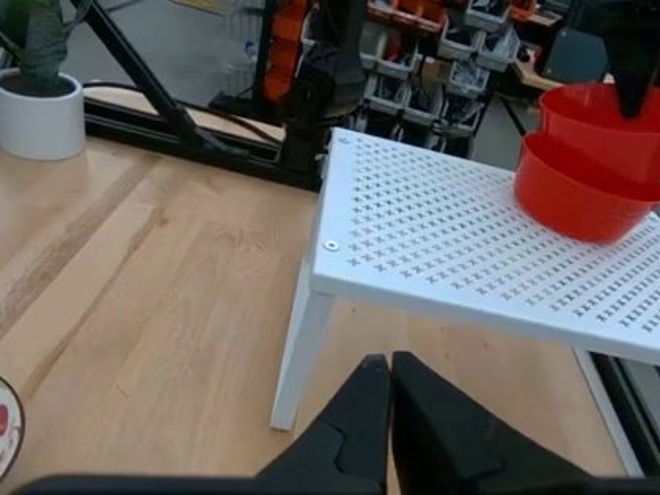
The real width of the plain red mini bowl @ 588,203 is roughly 57mm.
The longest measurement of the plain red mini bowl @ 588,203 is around 100mm.
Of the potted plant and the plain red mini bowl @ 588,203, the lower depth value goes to the plain red mini bowl.
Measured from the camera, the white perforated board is 347mm away.
